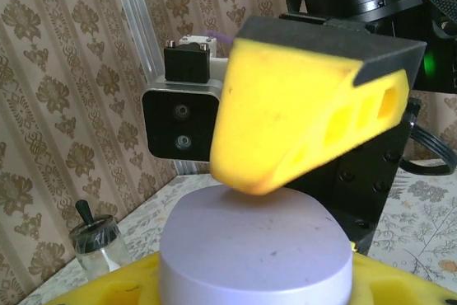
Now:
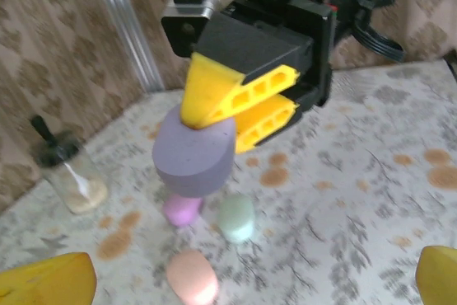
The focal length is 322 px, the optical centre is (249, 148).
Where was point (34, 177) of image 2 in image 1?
[65, 257]
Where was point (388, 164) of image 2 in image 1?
[434, 270]
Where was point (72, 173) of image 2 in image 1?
[106, 259]
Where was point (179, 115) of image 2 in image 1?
moved
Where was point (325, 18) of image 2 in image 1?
moved
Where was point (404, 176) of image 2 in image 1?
[455, 286]
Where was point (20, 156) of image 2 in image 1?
[55, 234]
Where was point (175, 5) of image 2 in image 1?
moved
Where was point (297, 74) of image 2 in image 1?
moved
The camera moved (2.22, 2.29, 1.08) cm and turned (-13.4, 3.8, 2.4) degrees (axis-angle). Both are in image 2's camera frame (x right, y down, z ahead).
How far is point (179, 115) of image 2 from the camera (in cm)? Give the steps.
In image 1: it moved, so can't triangulate
Depth ≈ 17.3 cm
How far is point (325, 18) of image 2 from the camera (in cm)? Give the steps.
In image 1: it moved, so can't triangulate
Depth ≈ 16.3 cm
